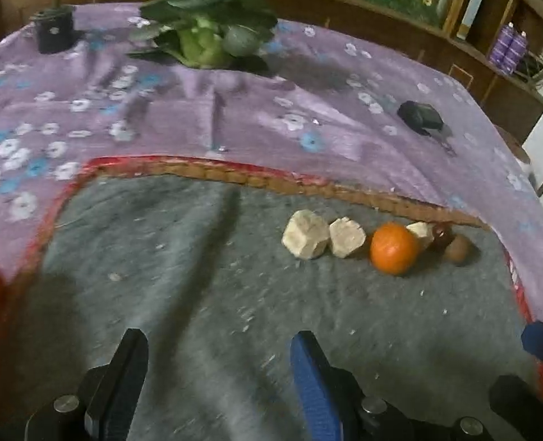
1. Tell me the distance between the spot at pixel (x=162, y=111) and the spot at pixel (x=93, y=91). [centimeters] Format: JSON
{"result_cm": 9.0}
2. How far off is the spot at pixel (x=162, y=111) from whoever took this picture? [centimeters] Format: JSON
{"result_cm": 30.9}
3. Is it the spot at pixel (x=390, y=341) or the spot at pixel (x=31, y=340) that's farther from the camera? Format: JSON
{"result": "spot at pixel (x=390, y=341)"}
4. Can you tell if the spot at pixel (x=22, y=409) is closer to the camera than the spot at pixel (x=325, y=304)? Format: JSON
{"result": true}
